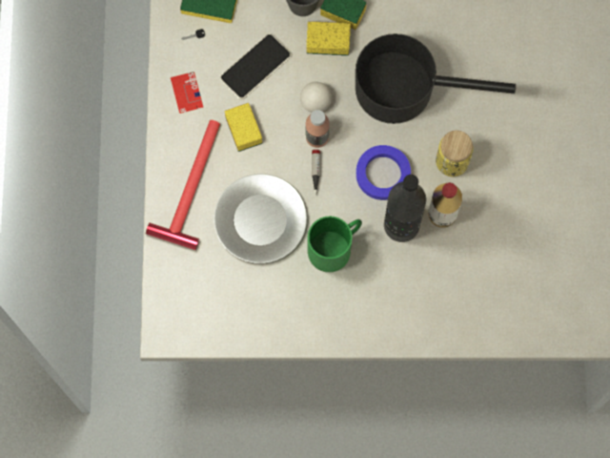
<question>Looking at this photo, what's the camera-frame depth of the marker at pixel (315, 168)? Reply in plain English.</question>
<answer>The camera is separated from the marker at pixel (315, 168) by 10.8 ft.</answer>
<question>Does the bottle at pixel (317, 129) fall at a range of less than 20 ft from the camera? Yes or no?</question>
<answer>Yes</answer>
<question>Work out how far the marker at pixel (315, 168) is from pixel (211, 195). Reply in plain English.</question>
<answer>The actual distance between the marker at pixel (315, 168) and pixel (211, 195) is close to 0.7 ft.</answer>
